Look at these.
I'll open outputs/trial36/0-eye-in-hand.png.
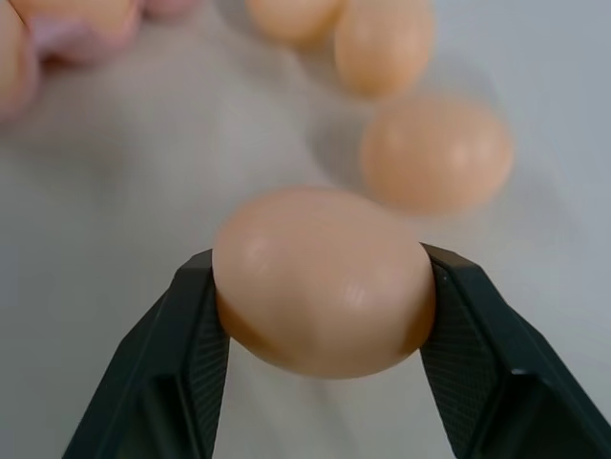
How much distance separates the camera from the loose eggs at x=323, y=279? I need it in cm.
Approximately 7.1 cm
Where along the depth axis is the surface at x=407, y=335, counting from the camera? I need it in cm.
Approximately 7.3 cm
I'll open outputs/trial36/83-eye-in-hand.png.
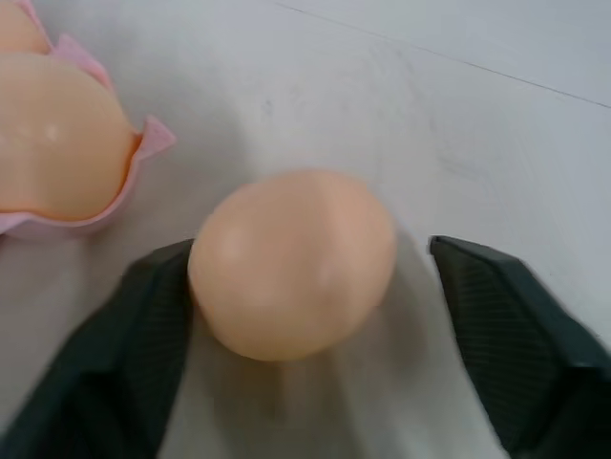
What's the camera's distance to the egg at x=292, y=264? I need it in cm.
Approximately 7.3 cm
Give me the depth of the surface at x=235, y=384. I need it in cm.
Approximately 8.6 cm
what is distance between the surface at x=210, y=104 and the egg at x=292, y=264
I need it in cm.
Approximately 8.6 cm
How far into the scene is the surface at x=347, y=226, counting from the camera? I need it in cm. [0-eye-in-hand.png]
Approximately 7.8 cm
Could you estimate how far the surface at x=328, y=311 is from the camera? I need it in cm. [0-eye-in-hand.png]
Approximately 7.0 cm
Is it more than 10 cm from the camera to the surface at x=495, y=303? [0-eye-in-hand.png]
No
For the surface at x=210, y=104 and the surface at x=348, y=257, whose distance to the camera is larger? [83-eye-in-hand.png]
The surface at x=210, y=104
